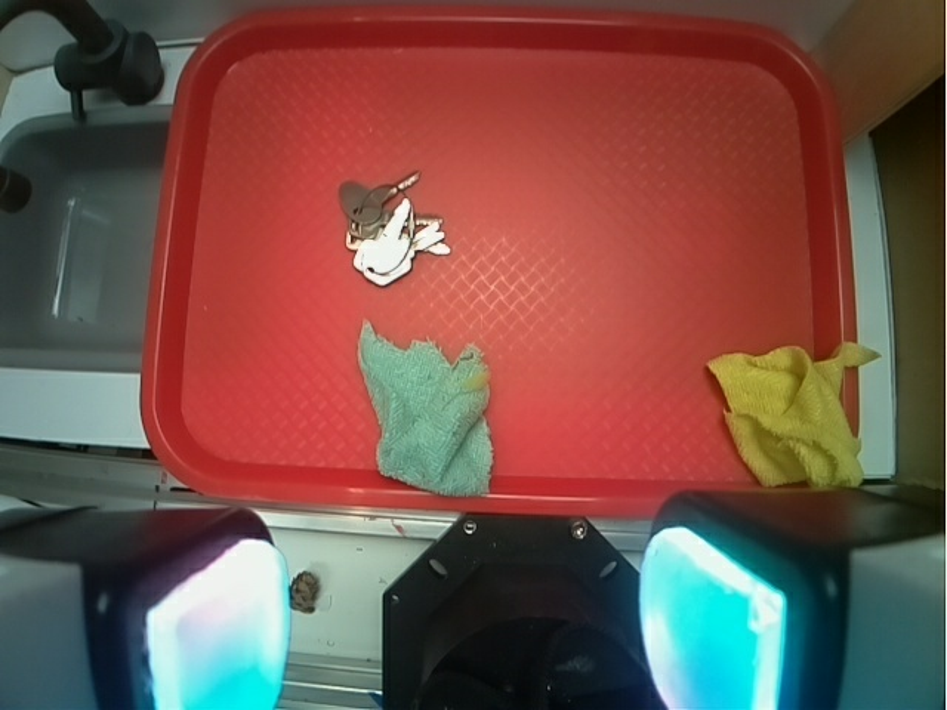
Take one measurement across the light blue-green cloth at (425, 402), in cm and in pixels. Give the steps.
Real size ≈ 8.1 cm
Opposite edges: (422, 342), (430, 491)
Size in the image = √((430 - 422)² + (491 - 342)²) = 149 px
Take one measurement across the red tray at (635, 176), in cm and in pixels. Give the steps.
Real size ≈ 41.0 cm
Opposite edges: (155, 249), (852, 271)
Size in the image = √((852 - 155)² + (271 - 249)²) = 697 px
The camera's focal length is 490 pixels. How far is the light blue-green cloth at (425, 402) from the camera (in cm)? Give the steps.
Distance from the camera = focal length × real size / size in the image = 490 × 8.1 / 149 = 26.6 cm
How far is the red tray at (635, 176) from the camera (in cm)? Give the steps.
Distance from the camera = focal length × real size / size in the image = 490 × 41.0 / 697 = 28.8 cm
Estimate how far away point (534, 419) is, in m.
0.276
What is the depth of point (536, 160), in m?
0.289
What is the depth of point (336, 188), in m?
0.289
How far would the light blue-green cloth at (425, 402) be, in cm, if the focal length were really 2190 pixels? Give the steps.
Distance from the camera = focal length × real size / size in the image = 2190 × 8.1 / 149 = 119.1 cm
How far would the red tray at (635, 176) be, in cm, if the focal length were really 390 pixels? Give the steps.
Distance from the camera = focal length × real size / size in the image = 390 × 41.0 / 697 = 22.9 cm
